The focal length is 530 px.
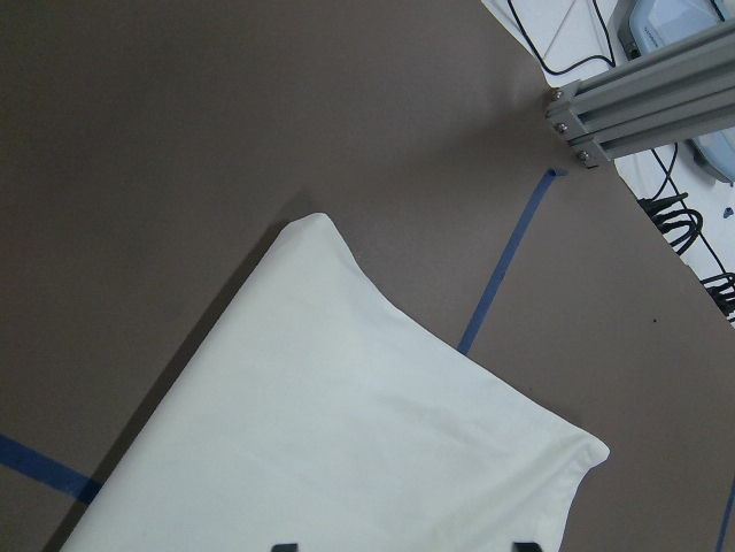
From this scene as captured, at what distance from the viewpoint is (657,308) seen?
0.500 m

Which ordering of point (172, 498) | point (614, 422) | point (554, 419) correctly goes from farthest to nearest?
1. point (614, 422)
2. point (554, 419)
3. point (172, 498)

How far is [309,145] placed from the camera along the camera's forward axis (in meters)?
0.316

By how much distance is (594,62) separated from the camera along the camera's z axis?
25.30 inches

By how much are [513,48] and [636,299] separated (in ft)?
0.809

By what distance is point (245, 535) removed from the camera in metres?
0.278

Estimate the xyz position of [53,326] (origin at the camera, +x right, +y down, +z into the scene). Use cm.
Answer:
(-14.1, 2.1, 23.9)

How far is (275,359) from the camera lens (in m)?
0.294

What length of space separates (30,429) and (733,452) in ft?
2.090

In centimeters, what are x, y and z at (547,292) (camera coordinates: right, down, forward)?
(14.0, 1.1, 41.9)

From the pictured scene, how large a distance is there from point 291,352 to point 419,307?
0.313ft

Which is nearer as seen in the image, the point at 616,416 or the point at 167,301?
the point at 167,301

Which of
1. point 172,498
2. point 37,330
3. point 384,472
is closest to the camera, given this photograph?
point 37,330

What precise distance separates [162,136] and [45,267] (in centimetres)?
8.5

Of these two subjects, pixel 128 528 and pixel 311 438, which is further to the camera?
pixel 311 438

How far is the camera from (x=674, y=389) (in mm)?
508

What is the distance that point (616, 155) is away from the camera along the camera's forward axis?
42.1cm

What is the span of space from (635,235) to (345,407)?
33.2 cm

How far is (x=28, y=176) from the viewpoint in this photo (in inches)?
9.40

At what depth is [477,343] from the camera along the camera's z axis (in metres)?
0.376

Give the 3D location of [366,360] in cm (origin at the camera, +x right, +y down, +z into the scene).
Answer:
(-0.1, 5.0, 32.6)

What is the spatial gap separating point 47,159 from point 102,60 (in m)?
0.056

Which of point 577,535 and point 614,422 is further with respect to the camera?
point 614,422
